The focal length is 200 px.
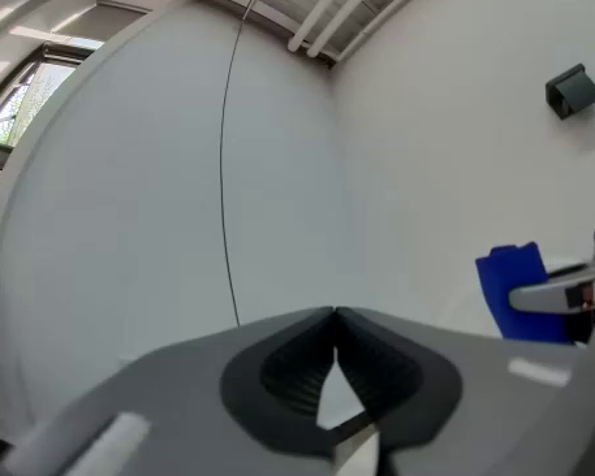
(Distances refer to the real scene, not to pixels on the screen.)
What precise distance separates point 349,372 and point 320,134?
123.8cm

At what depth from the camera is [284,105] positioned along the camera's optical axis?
1004 millimetres

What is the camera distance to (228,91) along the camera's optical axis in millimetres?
824

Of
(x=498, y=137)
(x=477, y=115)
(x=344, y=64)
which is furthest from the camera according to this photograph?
(x=344, y=64)

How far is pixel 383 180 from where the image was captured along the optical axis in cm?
92.4

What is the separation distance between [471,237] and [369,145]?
75.7 centimetres

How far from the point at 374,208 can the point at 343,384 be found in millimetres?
835

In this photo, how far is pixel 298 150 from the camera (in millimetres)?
969

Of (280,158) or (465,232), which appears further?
(280,158)

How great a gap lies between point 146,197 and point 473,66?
1.484 meters

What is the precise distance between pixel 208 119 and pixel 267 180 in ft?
1.250

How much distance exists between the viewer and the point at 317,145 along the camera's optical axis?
105.4cm

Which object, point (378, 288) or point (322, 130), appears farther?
point (322, 130)

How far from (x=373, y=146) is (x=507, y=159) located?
2.282ft

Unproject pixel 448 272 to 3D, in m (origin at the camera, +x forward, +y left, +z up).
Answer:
(0.635, -0.580, -0.153)

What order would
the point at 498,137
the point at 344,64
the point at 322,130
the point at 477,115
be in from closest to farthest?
the point at 498,137 < the point at 477,115 < the point at 322,130 < the point at 344,64

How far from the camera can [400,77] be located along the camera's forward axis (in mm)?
839

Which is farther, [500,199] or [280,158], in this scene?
[280,158]

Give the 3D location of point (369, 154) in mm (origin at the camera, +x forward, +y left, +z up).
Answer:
(1011, -407, 483)

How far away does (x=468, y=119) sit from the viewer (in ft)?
1.827

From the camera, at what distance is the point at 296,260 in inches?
31.39

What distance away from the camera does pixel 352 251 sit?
0.972 meters

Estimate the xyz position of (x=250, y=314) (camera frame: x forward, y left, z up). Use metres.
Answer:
(0.653, 0.159, -0.256)
